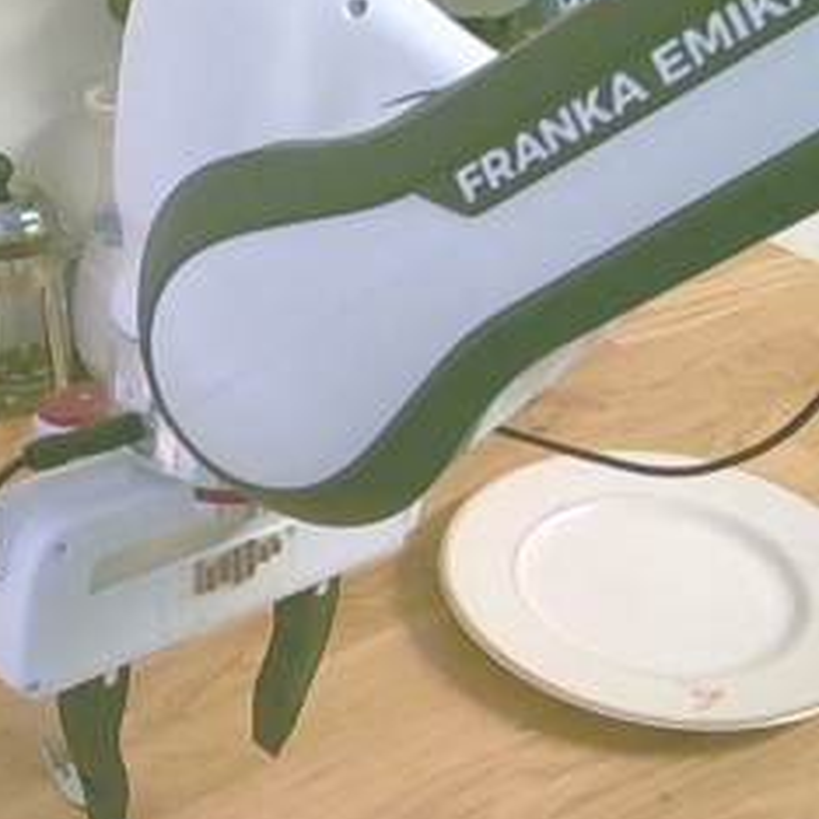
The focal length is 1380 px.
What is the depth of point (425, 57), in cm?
40.3
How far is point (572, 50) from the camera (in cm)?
28.5
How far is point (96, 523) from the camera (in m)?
0.476
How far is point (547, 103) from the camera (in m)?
0.288
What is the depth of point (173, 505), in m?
0.496
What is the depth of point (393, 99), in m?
0.410
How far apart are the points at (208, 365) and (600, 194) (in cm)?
10.3
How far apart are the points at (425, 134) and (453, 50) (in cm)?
11.5
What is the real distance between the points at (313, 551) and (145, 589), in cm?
8.4
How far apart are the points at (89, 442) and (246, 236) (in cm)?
16.1
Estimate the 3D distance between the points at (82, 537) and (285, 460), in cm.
14.9
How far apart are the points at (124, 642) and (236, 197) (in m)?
0.221
